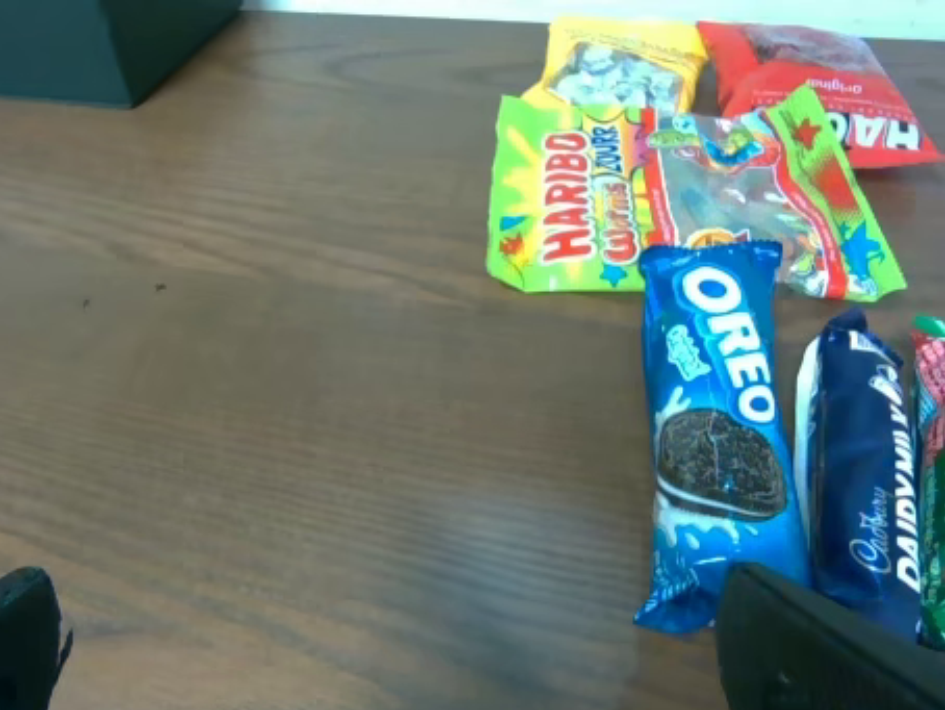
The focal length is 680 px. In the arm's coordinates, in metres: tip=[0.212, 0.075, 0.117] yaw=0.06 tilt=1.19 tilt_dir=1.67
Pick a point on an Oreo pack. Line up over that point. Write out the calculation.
Oreo pack: at (723, 425)
Spot straight below the gripper: below the picture
Offset right in the picture ≈ 0.103 m
Offset up in the picture ≈ 0.095 m
Picture right, in the arm's axes = (cos(yaw), sin(yaw)) = (cos(0.06), sin(0.06)) = (0.998, 0.060)
Picture up, in the arm's axes = (-sin(yaw), cos(yaw)) = (-0.060, 0.998)
Move = offset right * picture right + offset up * picture up = 0.103 * (0.998, 0.060) + 0.095 * (-0.060, 0.998) = (0.097, 0.101) m
Target = tip + move = (0.212, 0.075) + (0.097, 0.101) = (0.309, 0.176) m
Length of the move = sqrt(0.097^2 + 0.101^2) = 0.140 m
Already lined up (within 0.02 m)? 0.140 >= 0.02, so no
